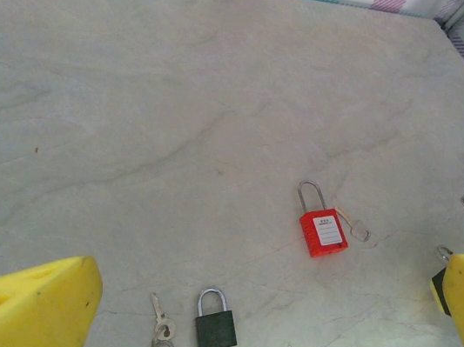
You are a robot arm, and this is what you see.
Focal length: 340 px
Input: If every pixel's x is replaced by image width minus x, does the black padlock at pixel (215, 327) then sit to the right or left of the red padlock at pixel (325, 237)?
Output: Right.
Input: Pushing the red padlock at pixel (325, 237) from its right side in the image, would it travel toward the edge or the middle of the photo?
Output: The middle.
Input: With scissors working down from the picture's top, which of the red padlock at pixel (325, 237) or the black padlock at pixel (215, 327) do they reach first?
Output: The red padlock.
